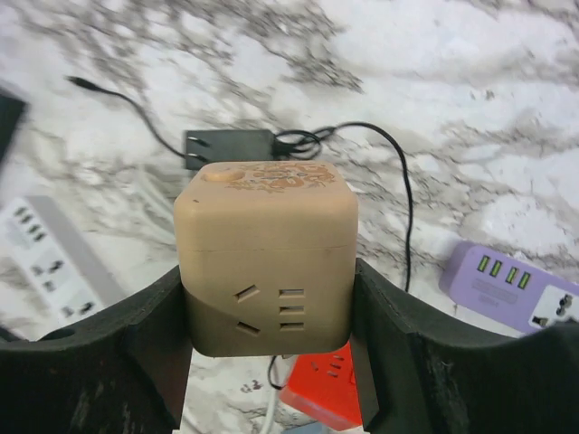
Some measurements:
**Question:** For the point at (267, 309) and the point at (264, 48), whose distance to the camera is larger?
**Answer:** The point at (264, 48).

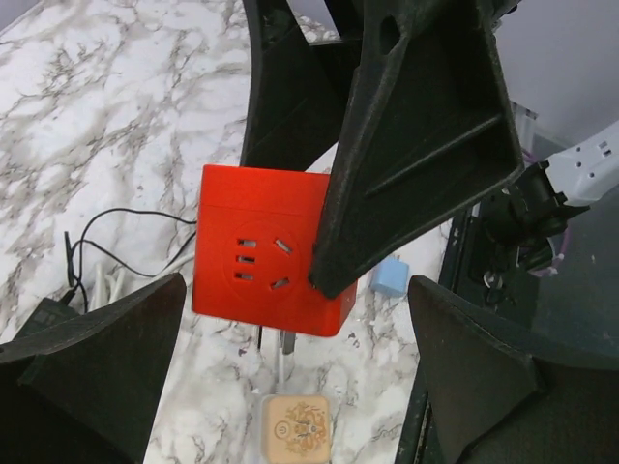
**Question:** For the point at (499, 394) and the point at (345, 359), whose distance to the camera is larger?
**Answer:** The point at (345, 359).

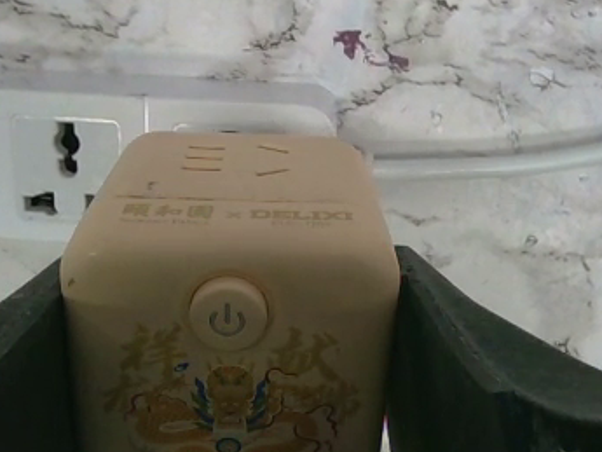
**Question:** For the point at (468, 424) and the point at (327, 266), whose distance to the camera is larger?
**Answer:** The point at (327, 266).

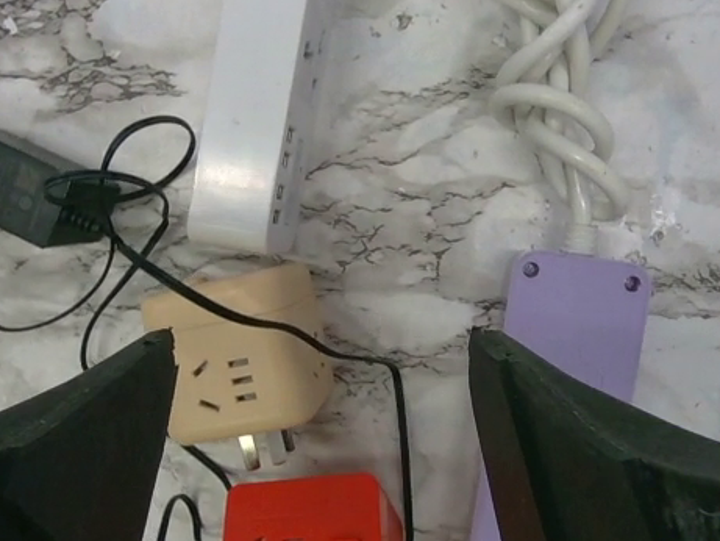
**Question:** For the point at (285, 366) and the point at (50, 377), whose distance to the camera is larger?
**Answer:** The point at (50, 377).

